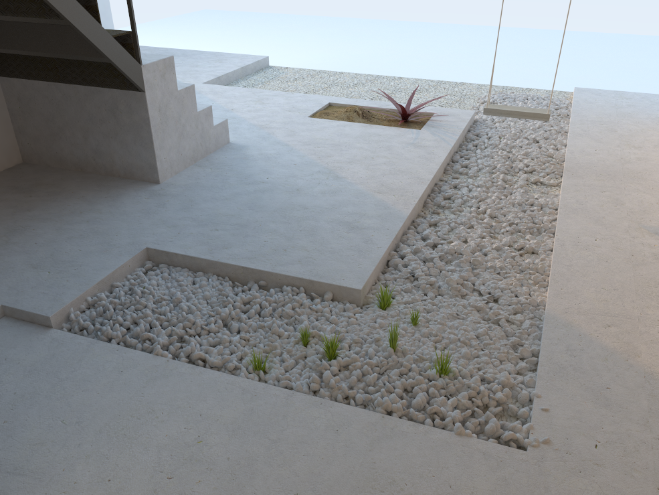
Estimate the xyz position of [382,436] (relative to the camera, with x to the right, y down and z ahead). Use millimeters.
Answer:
(185, 658, 2012)

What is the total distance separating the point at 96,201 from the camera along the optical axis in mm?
3669

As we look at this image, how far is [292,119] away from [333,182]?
151 cm

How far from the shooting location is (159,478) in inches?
72.6

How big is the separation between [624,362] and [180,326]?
6.17 feet

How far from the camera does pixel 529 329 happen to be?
8.59 feet

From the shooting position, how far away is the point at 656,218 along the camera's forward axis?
364 centimetres

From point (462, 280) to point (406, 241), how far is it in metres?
0.55

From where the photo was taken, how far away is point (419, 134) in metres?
4.92

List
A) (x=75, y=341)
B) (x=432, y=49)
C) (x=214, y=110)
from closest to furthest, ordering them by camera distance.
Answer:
(x=75, y=341)
(x=214, y=110)
(x=432, y=49)

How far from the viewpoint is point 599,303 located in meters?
2.78

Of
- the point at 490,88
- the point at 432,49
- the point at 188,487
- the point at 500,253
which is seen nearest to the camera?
the point at 188,487

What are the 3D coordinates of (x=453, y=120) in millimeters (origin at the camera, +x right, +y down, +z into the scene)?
(1087, -1102, 5286)

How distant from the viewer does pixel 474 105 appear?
19.8 feet

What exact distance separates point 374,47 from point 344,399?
1154 cm

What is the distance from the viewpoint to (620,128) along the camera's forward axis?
5292 mm

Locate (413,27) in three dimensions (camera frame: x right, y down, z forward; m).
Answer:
(2.09, -5.40, 15.23)

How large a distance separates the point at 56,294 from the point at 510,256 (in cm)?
232

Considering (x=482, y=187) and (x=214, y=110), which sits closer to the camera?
(x=482, y=187)

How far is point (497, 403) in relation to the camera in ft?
7.34

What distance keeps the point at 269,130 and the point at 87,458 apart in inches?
138

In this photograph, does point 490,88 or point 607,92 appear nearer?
point 490,88

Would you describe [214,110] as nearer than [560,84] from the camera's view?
Yes
